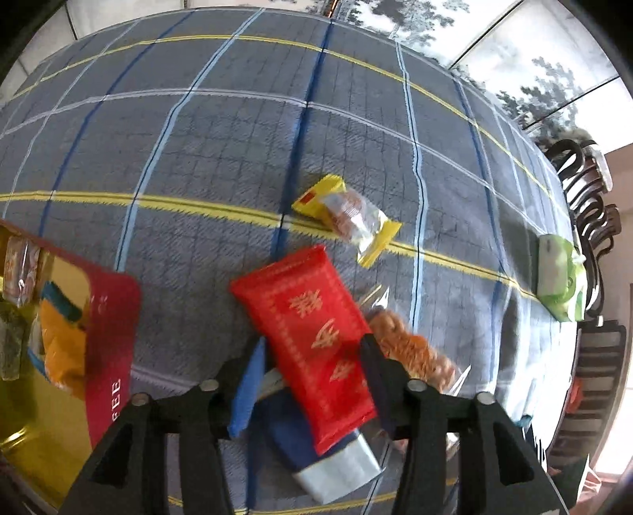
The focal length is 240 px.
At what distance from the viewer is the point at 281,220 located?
14.9 centimetres

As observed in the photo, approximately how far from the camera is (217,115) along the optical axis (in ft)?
0.480

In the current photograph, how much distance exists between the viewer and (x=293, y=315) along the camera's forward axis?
12.4 cm

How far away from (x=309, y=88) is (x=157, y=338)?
22.8cm

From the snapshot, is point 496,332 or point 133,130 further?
point 496,332

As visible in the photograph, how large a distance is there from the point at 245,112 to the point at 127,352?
186mm

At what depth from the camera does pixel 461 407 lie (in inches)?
2.49

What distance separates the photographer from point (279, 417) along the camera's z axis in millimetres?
118

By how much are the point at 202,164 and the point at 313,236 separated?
9.1 cm

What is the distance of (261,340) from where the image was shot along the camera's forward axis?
0.109 m

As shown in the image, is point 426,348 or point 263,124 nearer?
point 426,348

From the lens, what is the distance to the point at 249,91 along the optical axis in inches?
6.11

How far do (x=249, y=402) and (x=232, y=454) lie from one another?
0.084m

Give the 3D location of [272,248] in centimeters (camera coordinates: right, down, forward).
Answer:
(-2.4, -1.5, 14.5)

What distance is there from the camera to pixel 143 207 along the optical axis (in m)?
0.127

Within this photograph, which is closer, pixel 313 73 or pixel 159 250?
pixel 159 250

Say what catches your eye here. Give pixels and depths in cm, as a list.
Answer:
- gold toffee tin (115, 344): 9.3 cm
- red snack packet (309, 336): 12.1 cm
- yellow-ended candy packet (348, 218): 13.7 cm

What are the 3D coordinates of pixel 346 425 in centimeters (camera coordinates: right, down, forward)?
(1.8, 7.8, 10.7)
